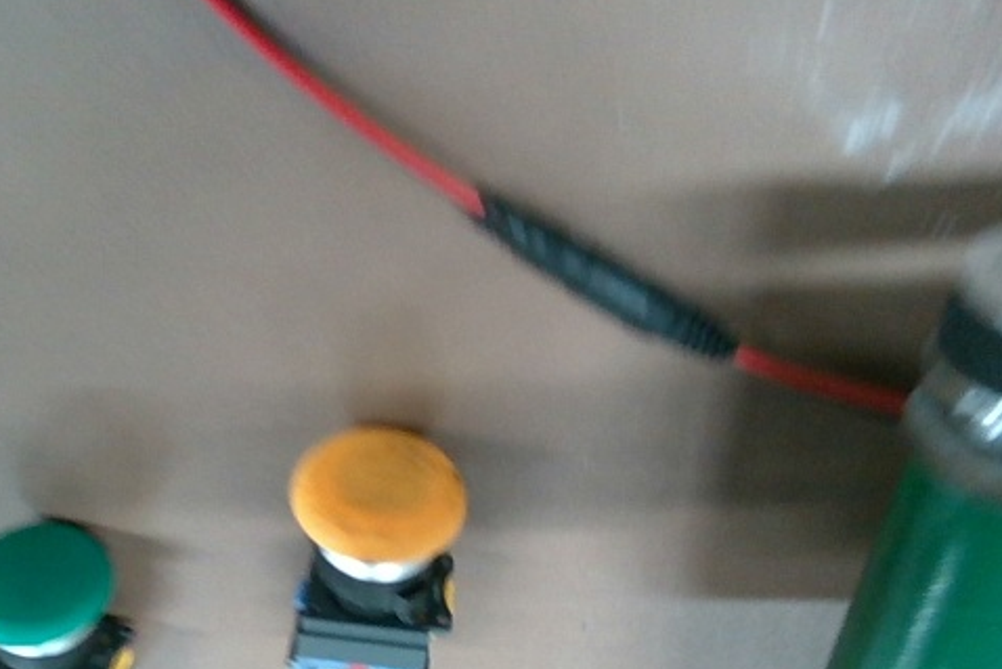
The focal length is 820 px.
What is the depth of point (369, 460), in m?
0.188
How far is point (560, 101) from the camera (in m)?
0.146
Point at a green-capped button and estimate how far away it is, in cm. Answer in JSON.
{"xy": [38, 581], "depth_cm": 21.5}
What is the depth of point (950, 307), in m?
0.105
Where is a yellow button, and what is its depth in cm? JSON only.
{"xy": [374, 495], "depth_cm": 18.0}
